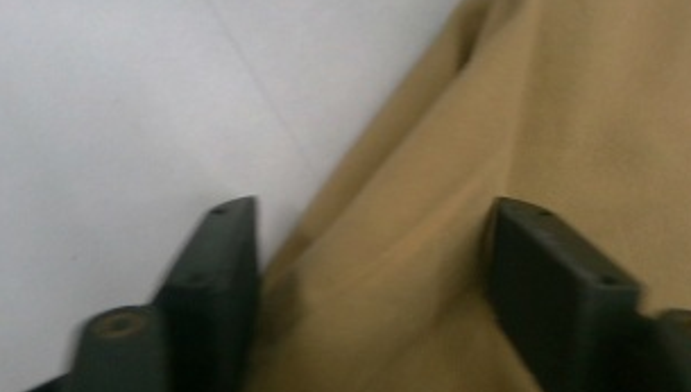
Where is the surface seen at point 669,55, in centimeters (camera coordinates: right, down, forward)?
(7.5, -3.2, 11.6)

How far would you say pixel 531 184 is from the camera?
0.346ft

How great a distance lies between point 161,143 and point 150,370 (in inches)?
2.83

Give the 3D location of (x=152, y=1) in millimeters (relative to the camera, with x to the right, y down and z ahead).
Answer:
(-49, -50, 125)

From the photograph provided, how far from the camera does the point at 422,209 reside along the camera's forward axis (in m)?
0.096

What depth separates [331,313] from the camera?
8.9 centimetres

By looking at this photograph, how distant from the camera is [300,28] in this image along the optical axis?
0.127 metres

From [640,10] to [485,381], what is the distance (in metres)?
0.091

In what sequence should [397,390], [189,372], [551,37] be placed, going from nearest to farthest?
[189,372]
[397,390]
[551,37]

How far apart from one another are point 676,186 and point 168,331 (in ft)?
0.341

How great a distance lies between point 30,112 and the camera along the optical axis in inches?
4.59

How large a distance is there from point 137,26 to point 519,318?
111 mm

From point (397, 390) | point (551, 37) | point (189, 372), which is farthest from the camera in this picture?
point (551, 37)

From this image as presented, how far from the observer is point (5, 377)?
0.337 ft

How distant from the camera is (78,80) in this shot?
0.391ft

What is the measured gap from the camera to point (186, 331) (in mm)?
67

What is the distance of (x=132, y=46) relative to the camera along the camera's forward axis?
0.122 meters

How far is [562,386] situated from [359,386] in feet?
0.114

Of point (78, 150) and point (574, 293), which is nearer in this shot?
point (574, 293)

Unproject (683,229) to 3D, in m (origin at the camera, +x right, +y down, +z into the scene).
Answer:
(0.069, 0.007, 0.102)

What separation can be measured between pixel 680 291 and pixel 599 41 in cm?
5.6

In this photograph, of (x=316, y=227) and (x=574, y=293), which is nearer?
(x=574, y=293)
